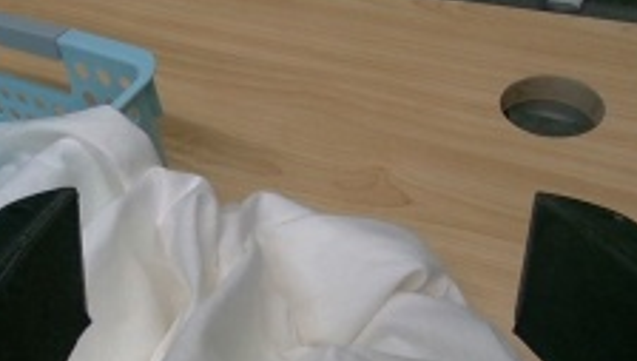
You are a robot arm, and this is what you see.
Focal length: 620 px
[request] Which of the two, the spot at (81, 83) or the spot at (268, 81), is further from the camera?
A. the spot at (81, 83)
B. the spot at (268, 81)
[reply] B
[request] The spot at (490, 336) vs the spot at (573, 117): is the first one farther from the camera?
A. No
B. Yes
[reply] A
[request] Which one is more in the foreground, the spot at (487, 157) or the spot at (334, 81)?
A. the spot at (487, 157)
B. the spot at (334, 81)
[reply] A
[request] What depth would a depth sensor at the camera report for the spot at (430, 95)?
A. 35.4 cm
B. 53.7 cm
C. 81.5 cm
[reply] A
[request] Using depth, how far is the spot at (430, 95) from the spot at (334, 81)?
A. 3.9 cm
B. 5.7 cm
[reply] B
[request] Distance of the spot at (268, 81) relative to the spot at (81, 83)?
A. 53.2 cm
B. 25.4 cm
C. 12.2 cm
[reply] C
